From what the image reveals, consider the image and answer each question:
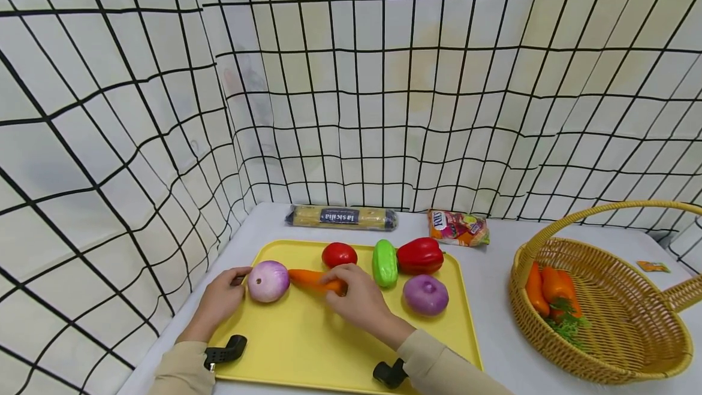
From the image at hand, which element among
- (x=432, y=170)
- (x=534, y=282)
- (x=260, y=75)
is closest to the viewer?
(x=534, y=282)

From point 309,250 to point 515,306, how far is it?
1.343 feet

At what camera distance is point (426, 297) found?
1.615ft

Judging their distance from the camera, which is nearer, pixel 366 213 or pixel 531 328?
pixel 531 328

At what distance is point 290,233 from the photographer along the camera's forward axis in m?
0.70

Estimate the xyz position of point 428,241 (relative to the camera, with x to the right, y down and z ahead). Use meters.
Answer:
(0.157, 0.099, 0.586)

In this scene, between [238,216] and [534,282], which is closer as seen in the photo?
[534,282]

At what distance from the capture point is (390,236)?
67.2 cm

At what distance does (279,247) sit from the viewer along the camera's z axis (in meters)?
0.64

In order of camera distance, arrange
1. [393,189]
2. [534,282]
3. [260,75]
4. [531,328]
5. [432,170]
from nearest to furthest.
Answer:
[531,328] < [534,282] < [260,75] < [432,170] < [393,189]

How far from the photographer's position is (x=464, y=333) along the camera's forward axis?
1.585 feet

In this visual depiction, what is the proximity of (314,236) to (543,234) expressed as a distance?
17.86 inches

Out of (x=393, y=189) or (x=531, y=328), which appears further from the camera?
(x=393, y=189)

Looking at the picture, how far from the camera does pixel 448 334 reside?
1.584 feet

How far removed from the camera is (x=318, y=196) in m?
0.80

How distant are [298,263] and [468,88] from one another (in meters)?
0.51

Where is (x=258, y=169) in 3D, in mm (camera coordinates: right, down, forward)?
(-233, -78, 746)

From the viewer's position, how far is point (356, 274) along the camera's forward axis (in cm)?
47.1

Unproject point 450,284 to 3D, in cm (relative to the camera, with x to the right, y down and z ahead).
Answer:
(19.5, 18.9, 56.7)

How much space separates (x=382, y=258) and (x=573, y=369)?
0.34 metres

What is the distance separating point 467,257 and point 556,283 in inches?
6.99

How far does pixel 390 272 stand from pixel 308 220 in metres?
0.26

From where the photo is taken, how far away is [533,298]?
1.617ft
